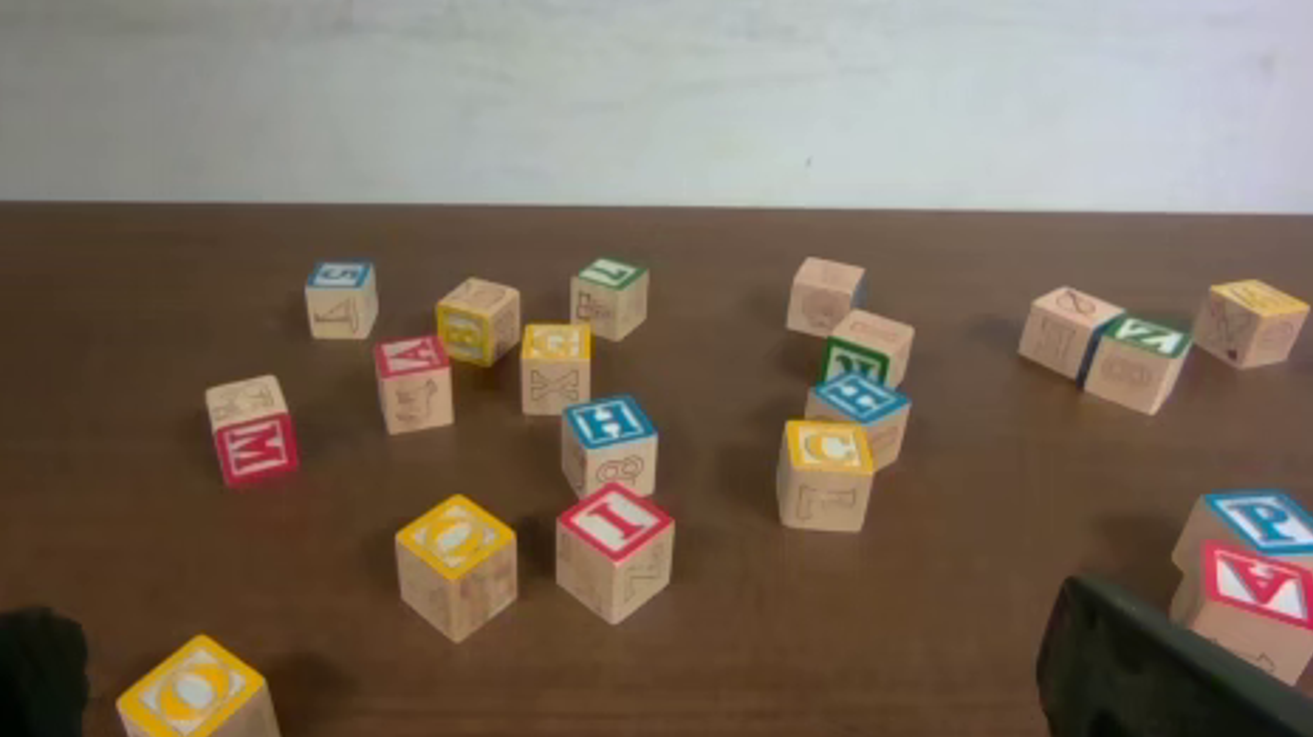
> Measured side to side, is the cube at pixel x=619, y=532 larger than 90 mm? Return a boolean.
False
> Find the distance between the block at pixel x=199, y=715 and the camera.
Roughly 249 mm
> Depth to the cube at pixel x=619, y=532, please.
Roughly 312 mm
